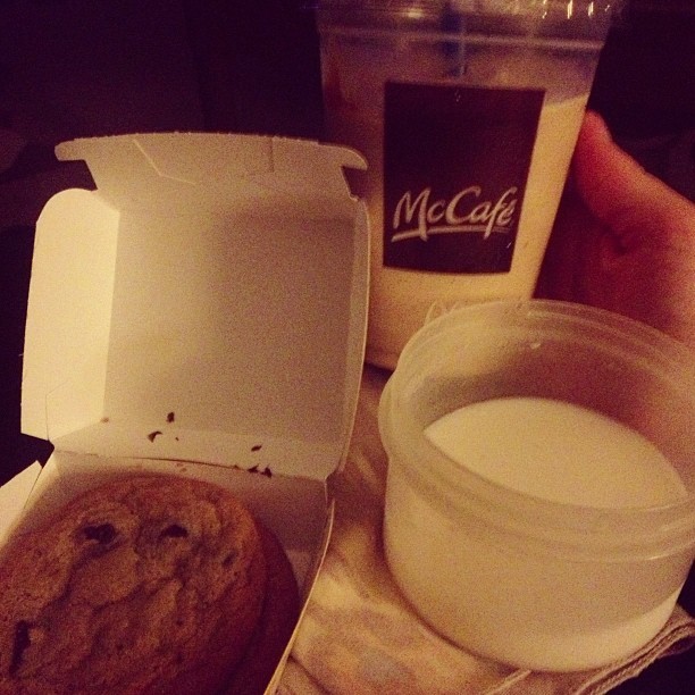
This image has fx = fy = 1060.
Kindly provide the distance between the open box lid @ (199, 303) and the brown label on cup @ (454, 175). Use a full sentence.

Between the open box lid @ (199, 303) and the brown label on cup @ (454, 175), the distance is 3.6 inches.

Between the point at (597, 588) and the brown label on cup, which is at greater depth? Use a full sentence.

For the point at (597, 588) versus the brown label on cup, the deeper object is the brown label on cup.

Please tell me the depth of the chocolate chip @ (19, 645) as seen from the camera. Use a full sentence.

Looking through the camera, the chocolate chip @ (19, 645) is about 11.1 inches away.

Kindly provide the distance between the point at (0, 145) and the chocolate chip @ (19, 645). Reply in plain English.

Straight-line distance, the point at (0, 145) to the chocolate chip @ (19, 645): 7.9 inches.

